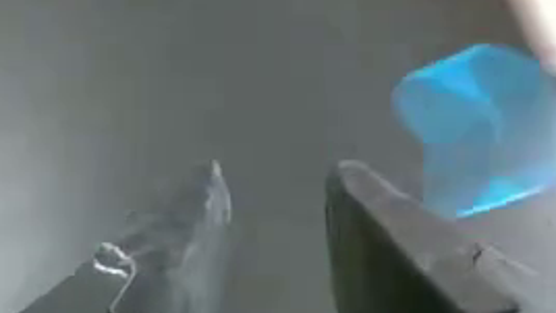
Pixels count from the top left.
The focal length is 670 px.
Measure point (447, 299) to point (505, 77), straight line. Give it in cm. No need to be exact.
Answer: Roughly 25 centimetres in a straight line.
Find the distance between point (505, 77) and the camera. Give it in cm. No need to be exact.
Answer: Looks like 30 centimetres.
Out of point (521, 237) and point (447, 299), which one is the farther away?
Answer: Point (521, 237).
